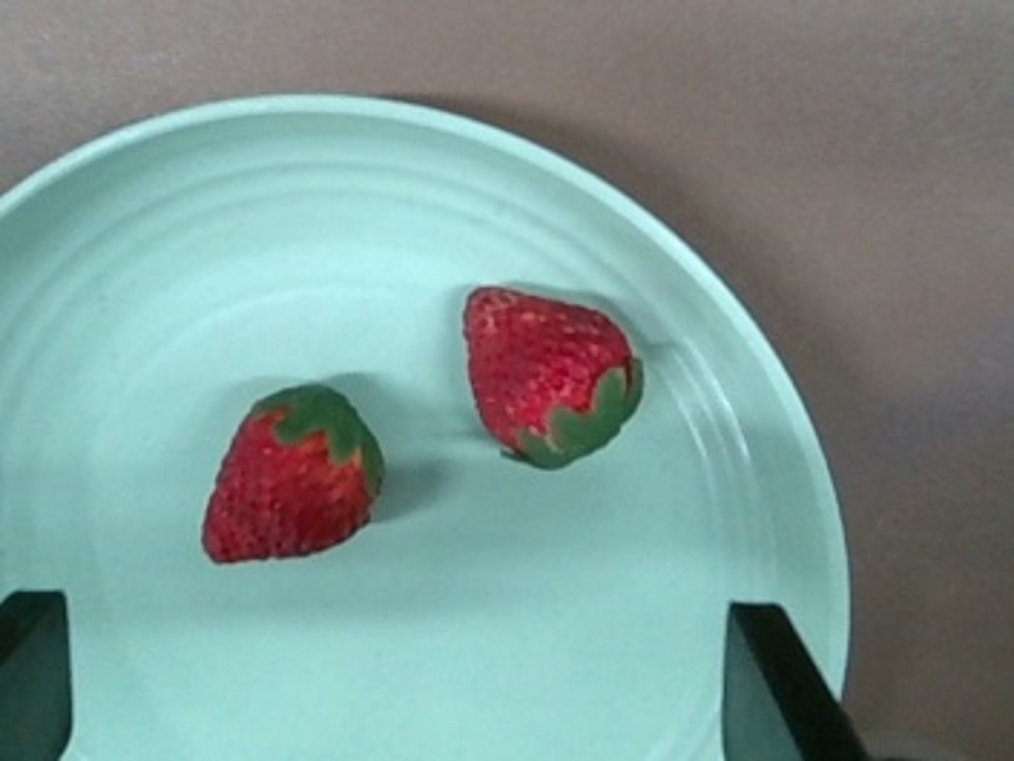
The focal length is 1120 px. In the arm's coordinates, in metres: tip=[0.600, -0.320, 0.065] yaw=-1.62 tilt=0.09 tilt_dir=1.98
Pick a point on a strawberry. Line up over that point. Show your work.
Strawberry: at (303, 466)
Going straight down, the gripper lands at: (446, 500)
Offset right in the image ≈ -0.024 m
Offset up in the image ≈ 0.017 m
Image right, in the arm's axes = (cos(yaw), sin(yaw)) = (cos(-1.62), sin(-1.62)) = (-0.049, -0.999)
Image up, in the arm's axes = (-sin(yaw), cos(yaw)) = (0.999, -0.049)
Move = offset right * image right + offset up * image up = -0.024 * (-0.049, -0.999) + 0.017 * (0.999, -0.049) = (0.018, 0.023) m
Goal = tip + move = (0.600, -0.320) + (0.018, 0.023) = (0.618, -0.297) m
Distance to move = sqrt(0.018^2 + 0.023^2) = 0.029 m
Lined up already (within 0.02 m)? 0.029 >= 0.02, so no
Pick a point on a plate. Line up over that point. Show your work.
Plate: at (443, 716)
Going straight down, the gripper lands at: (446, 500)
Offset right in the image ≈ -0.002 m
Offset up in the image ≈ -0.049 m
Image right, in the arm's axes = (cos(yaw), sin(yaw)) = (cos(-1.62), sin(-1.62)) = (-0.049, -0.999)
Image up, in the arm's axes = (-sin(yaw), cos(yaw)) = (0.999, -0.049)
Move = offset right * image right + offset up * image up = -0.002 * (-0.049, -0.999) + (-0.049) * (0.999, -0.049) = (-0.049, 0.004) m
Goal = tip + move = (0.600, -0.320) + (-0.049, 0.004) = (0.551, -0.316) m
Distance to move = sqrt((-0.049)^2 + 0.004^2) = 0.049 m
Lined up already (within 0.02 m)? 0.049 >= 0.02, so no
